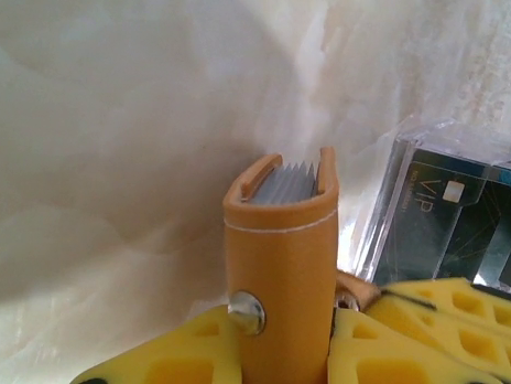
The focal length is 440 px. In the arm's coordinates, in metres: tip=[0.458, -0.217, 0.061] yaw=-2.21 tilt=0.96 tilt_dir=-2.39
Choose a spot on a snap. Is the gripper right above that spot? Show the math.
Snap: at (248, 312)
Where the gripper would land: (158, 254)
Gap right in the picture ≈ -0.017 m (measured in the arm's xy plane; from this camera angle, the point appears right of the landing spot)
Gap up in the picture ≈ 0.028 m (measured in the arm's xy plane; from this camera angle, the point appears below the landing spot)
Picture right, in the arm's axes = (cos(yaw), sin(yaw)) = (cos(-2.21), sin(-2.21)) = (-0.597, -0.803)
Picture up, in the arm's axes = (-sin(yaw), cos(yaw)) = (0.803, -0.597)
Move = gap right * picture right + gap up * picture up = -0.017 * (-0.597, -0.803) + 0.028 * (0.803, -0.597) = (0.033, -0.003) m
Target = tip + move = (0.458, -0.217) + (0.033, -0.003) = (0.491, -0.220) m
Length of the move = sqrt(0.033^2 + (-0.003)^2) = 0.033 m
Lined up (within 0.02 m)? 0.033 >= 0.02, so no
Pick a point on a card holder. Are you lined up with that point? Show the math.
Card holder: at (280, 284)
Where the gripper would land: (158, 254)
Gap right in the picture ≈ -0.013 m (measured in the arm's xy plane; from this camera angle, the point appears right of the landing spot)
Gap up in the picture ≈ 0.033 m (measured in the arm's xy plane; from this camera angle, the point appears below the landing spot)
Picture right, in the arm's axes = (cos(yaw), sin(yaw)) = (cos(-2.21), sin(-2.21)) = (-0.597, -0.803)
Picture up, in the arm's axes = (-sin(yaw), cos(yaw)) = (0.803, -0.597)
Move = gap right * picture right + gap up * picture up = -0.013 * (-0.597, -0.803) + 0.033 * (0.803, -0.597) = (0.034, -0.009) m
Target = tip + move = (0.458, -0.217) + (0.034, -0.009) = (0.492, -0.226) m
Length of the move = sqrt(0.034^2 + (-0.009)^2) = 0.035 m
Lined up (within 0.02 m)? 0.035 >= 0.02, so no
